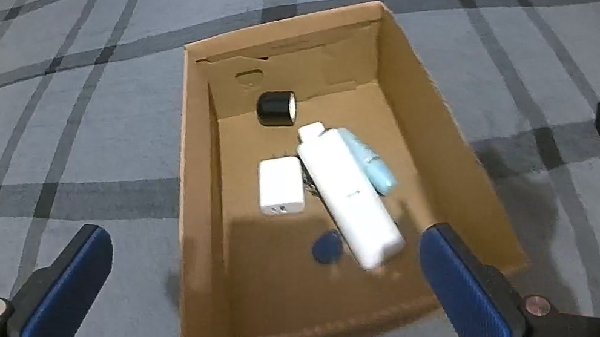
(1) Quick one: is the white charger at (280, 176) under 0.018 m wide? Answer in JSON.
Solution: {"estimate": false}
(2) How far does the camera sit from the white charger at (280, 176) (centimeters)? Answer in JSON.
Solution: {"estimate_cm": 35.6}
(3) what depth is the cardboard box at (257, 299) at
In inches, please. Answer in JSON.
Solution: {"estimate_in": 12.1}
